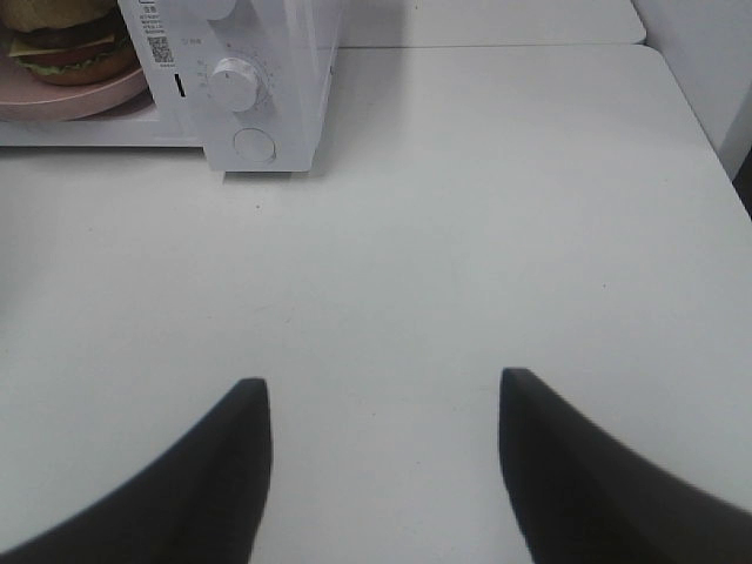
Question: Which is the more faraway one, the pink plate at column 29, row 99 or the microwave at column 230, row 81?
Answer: pink plate

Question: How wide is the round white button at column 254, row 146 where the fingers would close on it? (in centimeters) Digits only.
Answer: 3.4

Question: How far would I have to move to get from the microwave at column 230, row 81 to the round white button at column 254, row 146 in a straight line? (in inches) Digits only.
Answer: 2.8

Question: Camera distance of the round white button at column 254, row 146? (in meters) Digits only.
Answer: 0.495

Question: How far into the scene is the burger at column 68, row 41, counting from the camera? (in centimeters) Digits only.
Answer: 48.5

